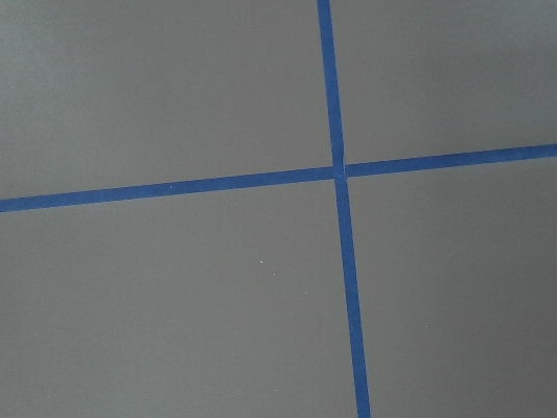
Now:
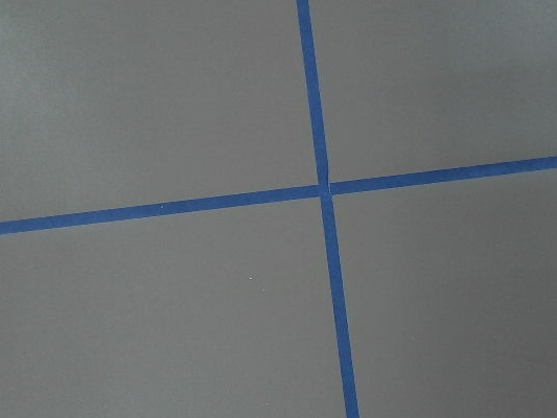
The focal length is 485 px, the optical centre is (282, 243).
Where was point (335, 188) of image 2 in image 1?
[351, 170]
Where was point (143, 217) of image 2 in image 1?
[151, 197]
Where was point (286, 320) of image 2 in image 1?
[297, 305]
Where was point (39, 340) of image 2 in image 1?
[42, 321]
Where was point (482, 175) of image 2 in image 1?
[502, 159]
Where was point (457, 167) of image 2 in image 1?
[476, 151]
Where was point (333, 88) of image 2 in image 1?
[351, 66]
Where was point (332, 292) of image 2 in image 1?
[345, 277]
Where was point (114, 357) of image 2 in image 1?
[119, 340]
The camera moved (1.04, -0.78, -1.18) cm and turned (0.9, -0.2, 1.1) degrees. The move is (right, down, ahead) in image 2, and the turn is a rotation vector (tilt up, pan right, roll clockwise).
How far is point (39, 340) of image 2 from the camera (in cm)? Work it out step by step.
Match in image 1: (42, 321)
Lens distortion: small
Without the rotation = (42, 321) rotated by (-0.9, 0.2, -1.1) degrees = (45, 333)
Shift in y = 333 − 340 = -7 px, too small to triangulate
Depth by eye ≈ 39.6 cm
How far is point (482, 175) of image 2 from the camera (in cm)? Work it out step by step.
Match in image 1: (502, 159)
Lens distortion: small
Without the rotation = (502, 159) rotated by (-0.9, 0.2, -1.1) degrees = (502, 162)
Shift in x = 502 − 482 = 20 px
Pixels from centre = 502 − 282 = 220 px
Depth = (focal length × move right − pixels from centre × move ahead) ÷ shift = (485 × 1.04 − 220 × (-1.18)) ÷ 20 = (504.4 − (-259.6)) ÷ 20 = 764 ÷ 20 = 38.2 cm
